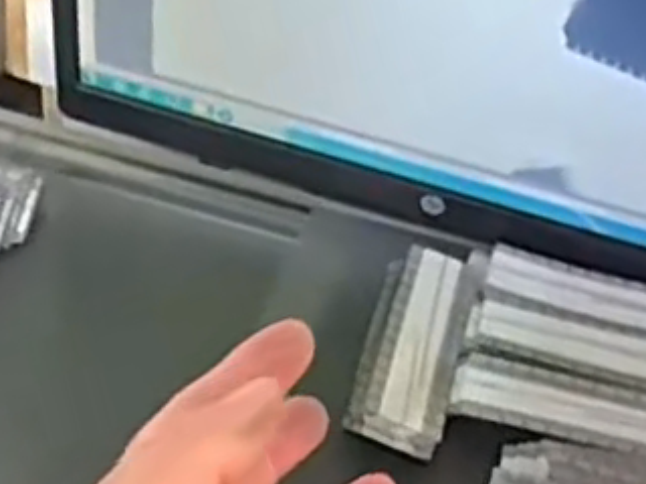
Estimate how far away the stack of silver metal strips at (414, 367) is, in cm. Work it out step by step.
Opposite edges: (440, 251), (388, 446)
True span ≈ 10.1 cm
Span in pixels = sqrt((440 - 388)^2 + (446 - 251)^2) = 202 px
Focal length ≈ 1220 px
Depth = focal length * true span / span in pixels = 1220 * 10.1 / 202 = 61.0 cm
